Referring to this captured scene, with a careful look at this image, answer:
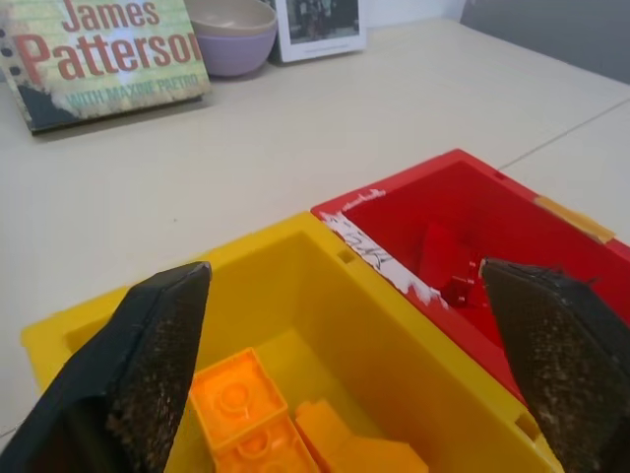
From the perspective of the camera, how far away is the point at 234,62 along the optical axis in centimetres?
49.2

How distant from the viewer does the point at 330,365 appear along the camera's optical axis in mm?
214

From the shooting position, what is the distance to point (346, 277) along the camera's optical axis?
0.172 m

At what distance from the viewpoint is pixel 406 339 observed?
0.503 feet

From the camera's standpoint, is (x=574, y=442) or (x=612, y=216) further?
(x=612, y=216)

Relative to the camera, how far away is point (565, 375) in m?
0.069

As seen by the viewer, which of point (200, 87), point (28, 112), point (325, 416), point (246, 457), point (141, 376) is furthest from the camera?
point (200, 87)

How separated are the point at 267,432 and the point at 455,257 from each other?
0.526 feet

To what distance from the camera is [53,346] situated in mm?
132

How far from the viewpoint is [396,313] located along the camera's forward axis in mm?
156

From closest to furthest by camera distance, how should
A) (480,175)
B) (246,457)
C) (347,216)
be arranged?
(246,457) → (347,216) → (480,175)

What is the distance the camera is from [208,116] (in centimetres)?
44.3

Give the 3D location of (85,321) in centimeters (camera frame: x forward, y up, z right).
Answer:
(13.9, -3.0, -8.3)

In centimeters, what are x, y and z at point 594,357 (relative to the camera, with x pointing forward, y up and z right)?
(6.3, -1.9, 4.5)

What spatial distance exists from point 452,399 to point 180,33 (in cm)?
44.4

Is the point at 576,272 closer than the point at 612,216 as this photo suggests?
Yes

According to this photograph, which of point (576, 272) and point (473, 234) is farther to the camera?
point (473, 234)

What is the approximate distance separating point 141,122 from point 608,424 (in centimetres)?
45.6

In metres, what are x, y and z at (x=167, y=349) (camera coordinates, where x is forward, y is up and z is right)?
(0.072, -0.021, -0.027)

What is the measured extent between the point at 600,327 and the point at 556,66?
2.578 ft

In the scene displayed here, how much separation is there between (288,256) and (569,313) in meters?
0.138

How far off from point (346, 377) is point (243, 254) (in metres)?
0.088

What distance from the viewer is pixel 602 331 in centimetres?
6.3
